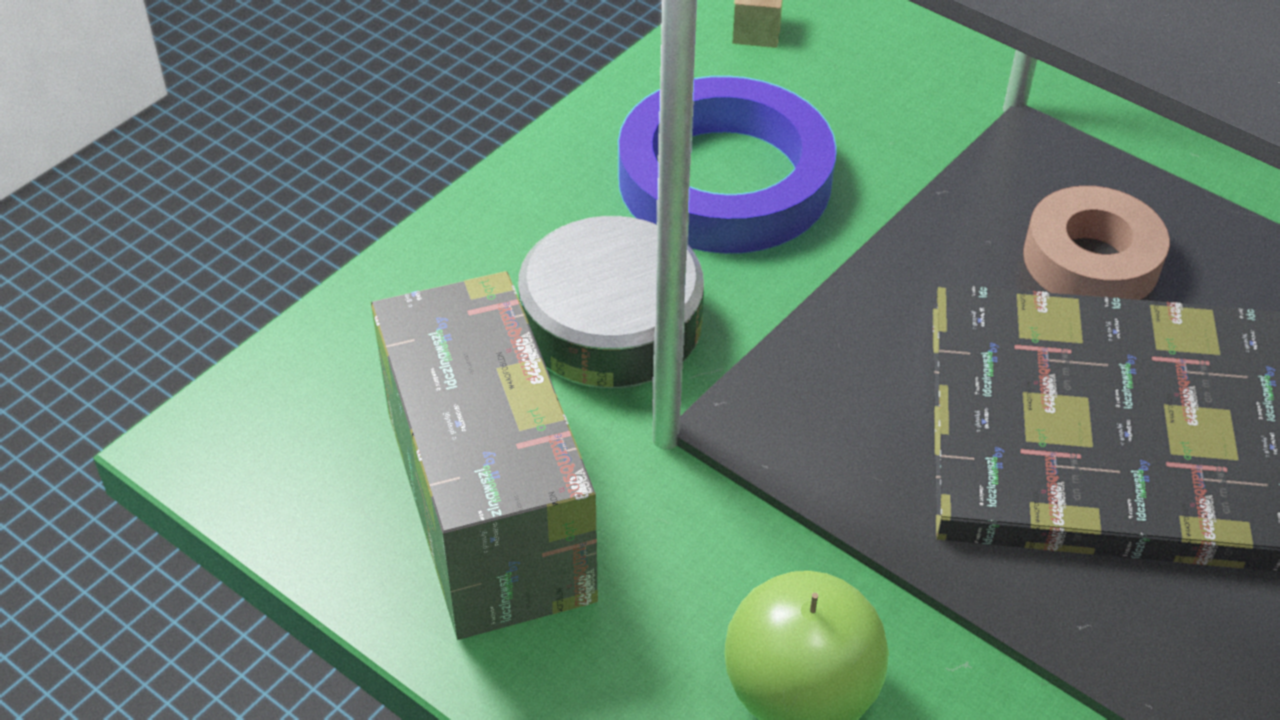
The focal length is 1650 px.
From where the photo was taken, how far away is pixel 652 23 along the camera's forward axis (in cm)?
227.4

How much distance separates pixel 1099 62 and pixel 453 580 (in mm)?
310

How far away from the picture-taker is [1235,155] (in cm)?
86.5

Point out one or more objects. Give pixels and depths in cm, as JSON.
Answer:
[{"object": "box", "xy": [487, 455], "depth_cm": 63.0}]

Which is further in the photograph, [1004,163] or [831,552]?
[1004,163]

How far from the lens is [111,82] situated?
2068 millimetres

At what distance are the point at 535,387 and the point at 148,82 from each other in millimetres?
1621

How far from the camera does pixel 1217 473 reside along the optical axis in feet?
2.272

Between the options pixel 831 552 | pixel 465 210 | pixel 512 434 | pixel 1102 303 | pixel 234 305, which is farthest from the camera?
pixel 234 305

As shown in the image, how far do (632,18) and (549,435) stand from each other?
5.640ft

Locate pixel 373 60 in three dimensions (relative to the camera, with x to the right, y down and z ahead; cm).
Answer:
(-35.8, -40.2, 221.2)

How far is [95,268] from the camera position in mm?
1941

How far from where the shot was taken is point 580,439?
0.731 meters

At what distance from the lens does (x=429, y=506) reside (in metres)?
0.635

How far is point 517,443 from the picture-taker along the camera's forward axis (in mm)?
634

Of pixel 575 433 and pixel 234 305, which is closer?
pixel 575 433

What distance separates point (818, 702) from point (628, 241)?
25.6 centimetres

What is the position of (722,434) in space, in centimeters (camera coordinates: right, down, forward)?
(3.6, 3.3, 72.4)
